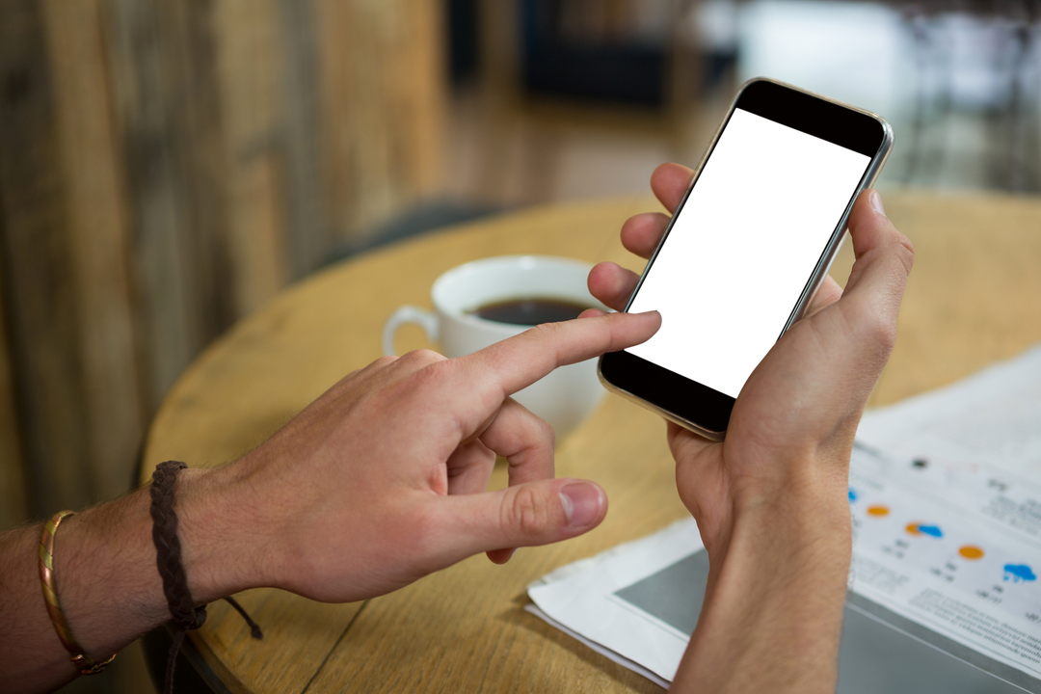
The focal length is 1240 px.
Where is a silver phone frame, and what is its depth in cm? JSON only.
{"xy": [818, 271], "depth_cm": 46.6}
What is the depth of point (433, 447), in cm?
40.2
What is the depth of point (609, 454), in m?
0.536
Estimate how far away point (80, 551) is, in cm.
43.3
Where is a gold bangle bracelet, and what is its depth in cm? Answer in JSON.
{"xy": [55, 604], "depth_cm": 42.7}
